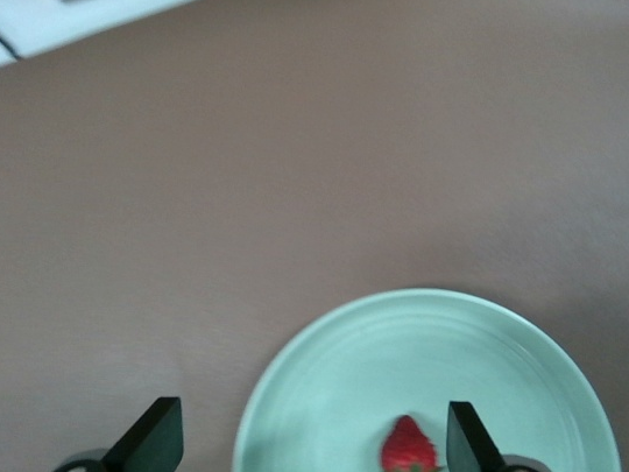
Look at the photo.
would 0.2 m of forward travel leave the gripper short of the plate located at (318,380) Answer: No.
is it lined up with the plate located at (318,380) within 0.036 m or not Answer: Yes.
